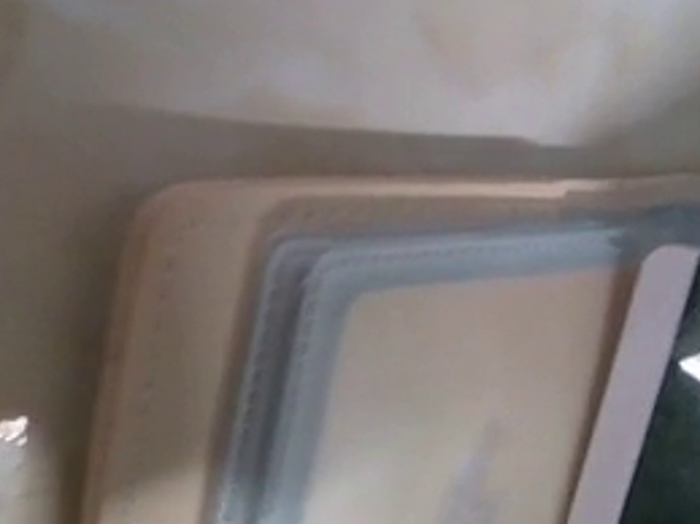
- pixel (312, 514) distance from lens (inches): 4.6
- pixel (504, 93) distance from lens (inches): 4.9
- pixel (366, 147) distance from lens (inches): 4.5
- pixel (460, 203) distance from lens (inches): 4.7
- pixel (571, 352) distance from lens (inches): 5.4
